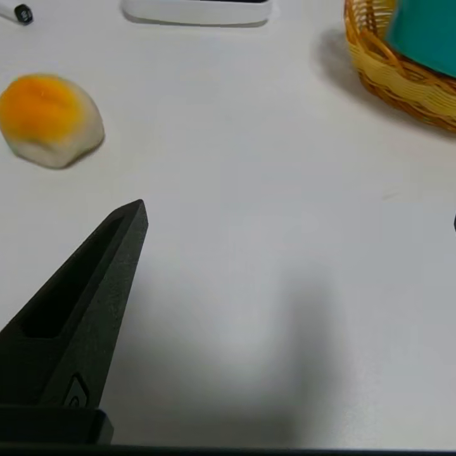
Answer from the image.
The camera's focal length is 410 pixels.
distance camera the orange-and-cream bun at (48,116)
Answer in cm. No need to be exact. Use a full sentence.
The orange-and-cream bun at (48,116) lies at roughly 24 cm from the camera.
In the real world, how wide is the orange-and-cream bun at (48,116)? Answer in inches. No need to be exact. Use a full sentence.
A gripper closing on the orange-and-cream bun at (48,116) needs an opening of about 2 in.
